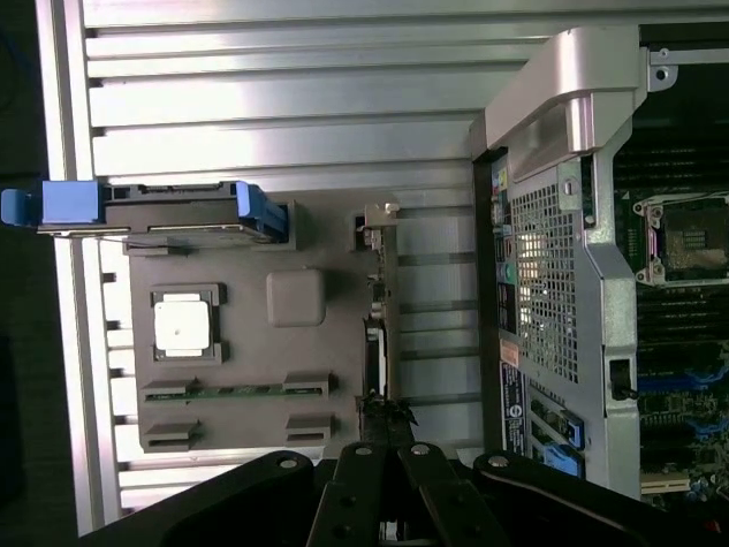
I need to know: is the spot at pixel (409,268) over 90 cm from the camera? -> no
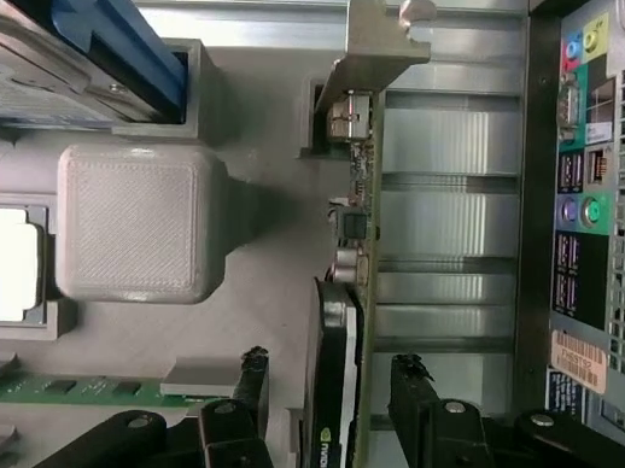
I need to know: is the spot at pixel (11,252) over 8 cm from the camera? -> yes
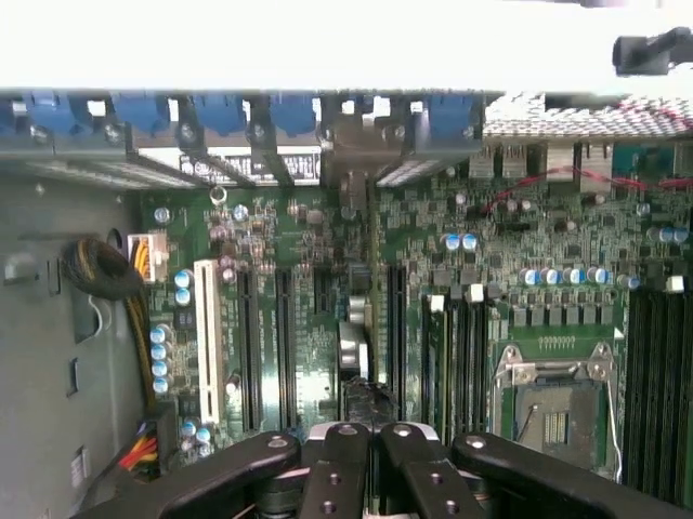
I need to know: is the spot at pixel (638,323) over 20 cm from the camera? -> yes
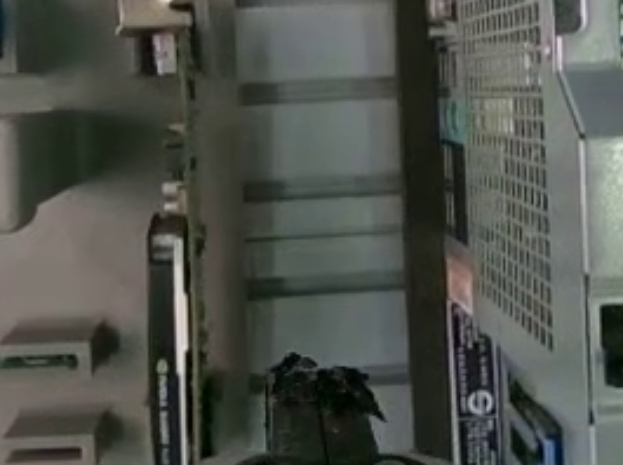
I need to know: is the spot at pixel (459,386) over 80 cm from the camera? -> no
